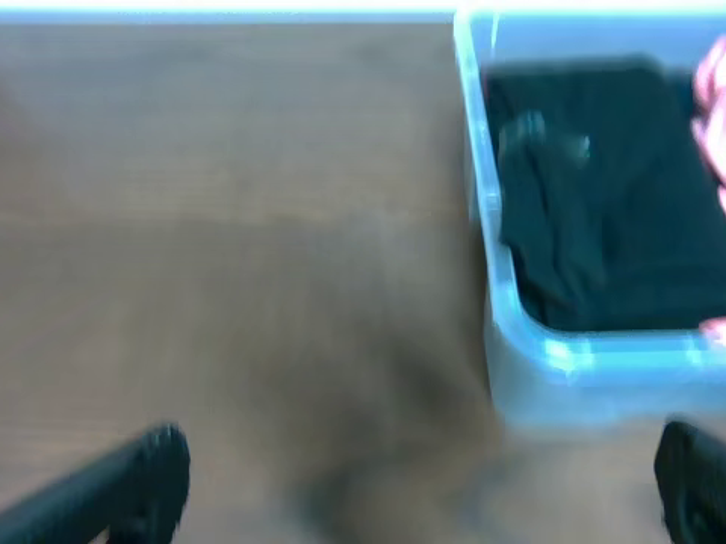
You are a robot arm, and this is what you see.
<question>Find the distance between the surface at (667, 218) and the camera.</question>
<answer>21.9 cm</answer>
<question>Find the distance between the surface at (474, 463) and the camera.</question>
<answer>28.3 cm</answer>
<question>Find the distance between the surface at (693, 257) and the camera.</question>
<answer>20.4 cm</answer>
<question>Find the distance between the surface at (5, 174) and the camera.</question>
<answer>45.6 cm</answer>
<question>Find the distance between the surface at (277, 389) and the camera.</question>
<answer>32.0 cm</answer>
